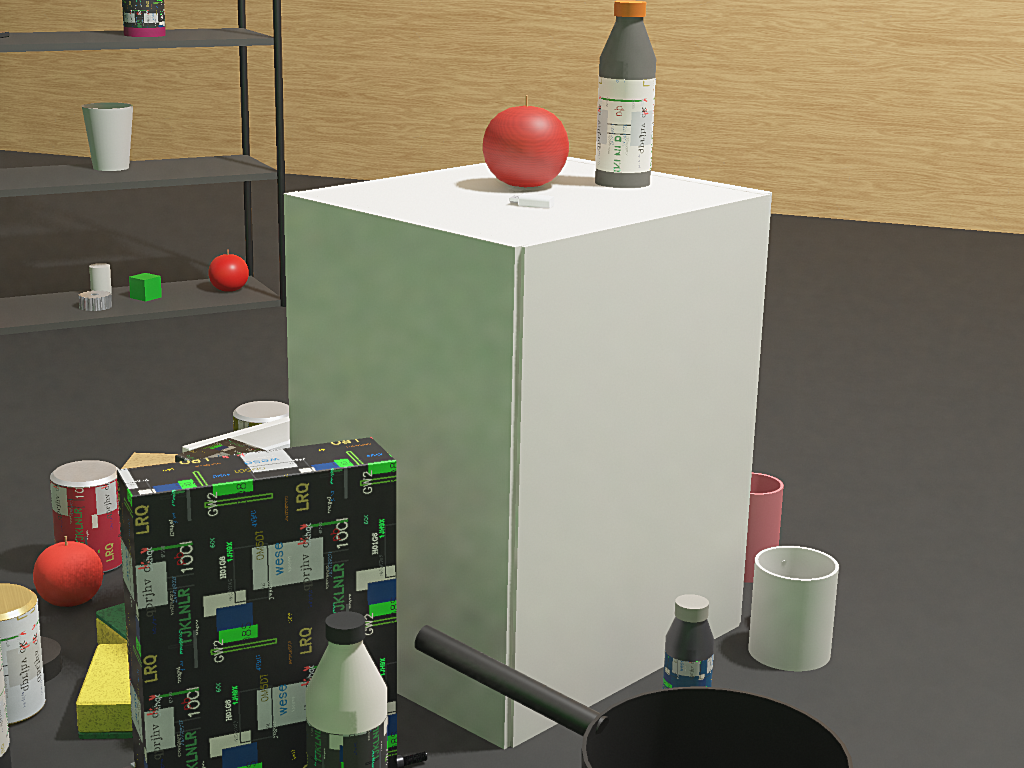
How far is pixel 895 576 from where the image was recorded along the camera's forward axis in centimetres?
173.2

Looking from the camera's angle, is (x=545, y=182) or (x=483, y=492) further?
(x=545, y=182)

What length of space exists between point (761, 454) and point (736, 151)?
1.69 metres

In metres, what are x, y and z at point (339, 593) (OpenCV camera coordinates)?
(-0.134, 0.163, 1.206)

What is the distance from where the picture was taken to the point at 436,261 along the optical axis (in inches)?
51.05

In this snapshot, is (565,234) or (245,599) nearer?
(245,599)

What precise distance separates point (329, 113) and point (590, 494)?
108.23 inches

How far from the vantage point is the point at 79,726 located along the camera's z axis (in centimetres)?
136.5

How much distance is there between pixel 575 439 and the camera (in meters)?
1.34

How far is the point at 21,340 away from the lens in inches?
99.93

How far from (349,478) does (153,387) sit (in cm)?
121.2

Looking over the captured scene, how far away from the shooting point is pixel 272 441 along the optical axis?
1.75 metres

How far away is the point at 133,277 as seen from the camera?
108.14 inches

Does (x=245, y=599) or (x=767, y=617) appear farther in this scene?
(x=767, y=617)

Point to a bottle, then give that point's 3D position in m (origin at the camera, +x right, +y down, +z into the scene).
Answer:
(689,645), at (0.158, 0.232, 1.377)

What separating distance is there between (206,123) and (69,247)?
3.214ft

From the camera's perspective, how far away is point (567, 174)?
1547mm

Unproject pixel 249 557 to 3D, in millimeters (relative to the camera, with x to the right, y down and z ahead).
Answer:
(-197, 130, 1165)
